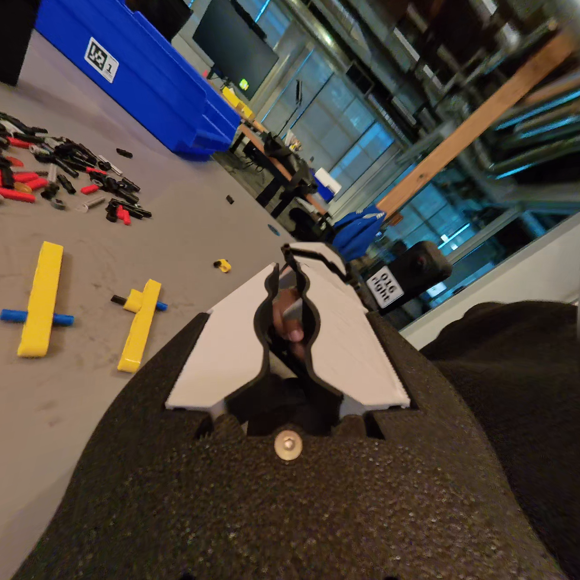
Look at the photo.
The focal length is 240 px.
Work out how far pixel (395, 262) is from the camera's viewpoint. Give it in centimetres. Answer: 26.5 cm, roughly.
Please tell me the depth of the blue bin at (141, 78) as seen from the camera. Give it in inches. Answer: About 13.5 in.
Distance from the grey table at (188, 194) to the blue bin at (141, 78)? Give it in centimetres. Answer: About 18.4 cm apart.
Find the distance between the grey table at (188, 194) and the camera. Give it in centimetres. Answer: 32.9 cm, roughly.
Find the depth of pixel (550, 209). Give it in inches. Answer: 105.7 in from the camera.
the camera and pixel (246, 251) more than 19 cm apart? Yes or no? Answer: yes
